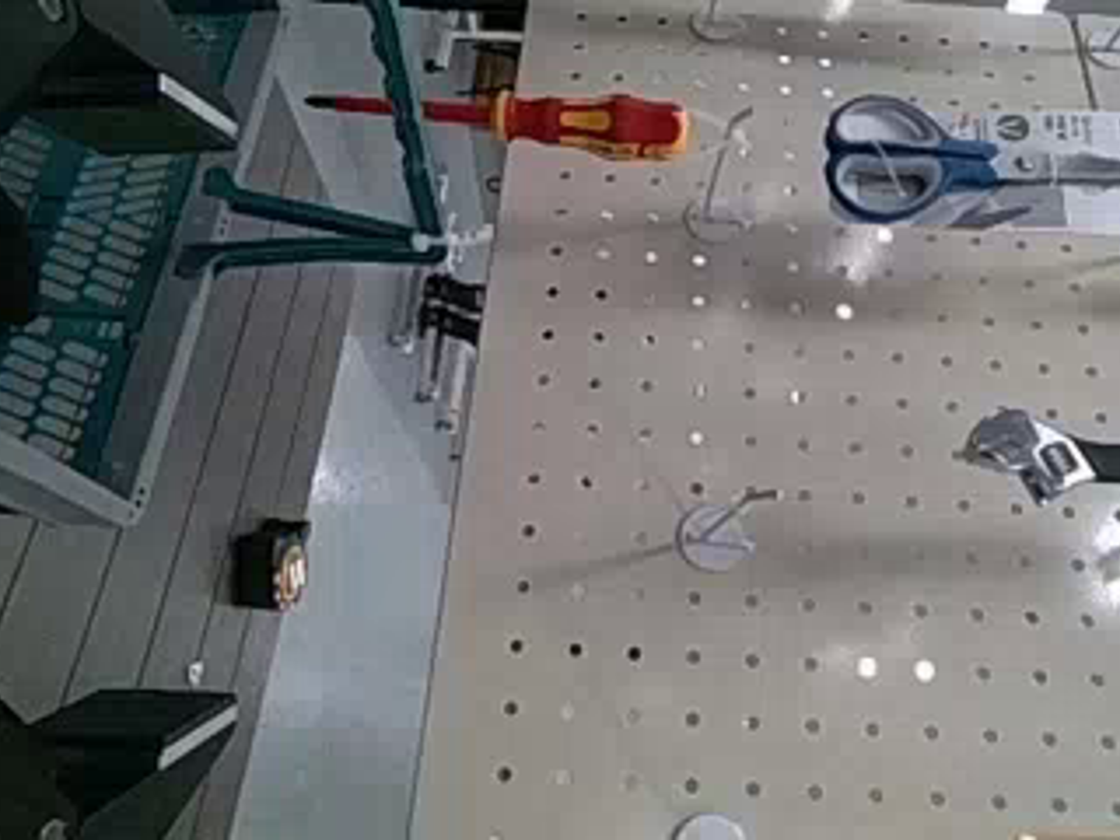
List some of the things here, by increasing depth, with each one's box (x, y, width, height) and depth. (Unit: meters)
- red yellow screwdriver: [304, 91, 386, 70]; 0.382 m
- metal pegboard hook: [676, 490, 104, 80]; 0.392 m
- metal pegboard hook: [682, 105, 70, 137]; 0.469 m

